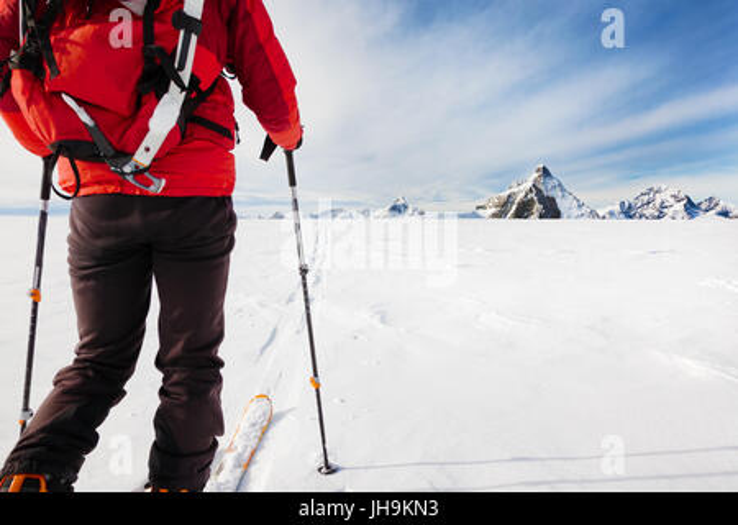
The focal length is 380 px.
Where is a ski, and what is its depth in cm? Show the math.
Position in the image: (241, 447)
Edge pixels: (218, 491), (268, 396)
Size in pixels = sqrt((268 - 218)^2 + (491 - 396)^2) = 107 px
Real size: about 39.0 cm
Distance from the camera = focal length * real size / size in pixels = 380 * 39.0 / 107 = 138.5 cm
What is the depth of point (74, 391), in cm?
97.3
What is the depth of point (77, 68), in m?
0.831
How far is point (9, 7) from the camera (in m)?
0.902
